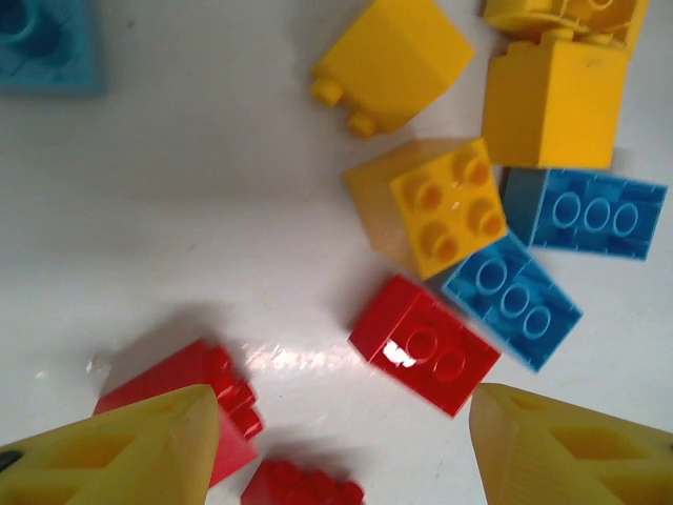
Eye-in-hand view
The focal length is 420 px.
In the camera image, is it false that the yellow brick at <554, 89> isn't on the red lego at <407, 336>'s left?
no
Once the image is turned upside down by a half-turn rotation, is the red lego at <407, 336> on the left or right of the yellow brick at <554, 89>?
right
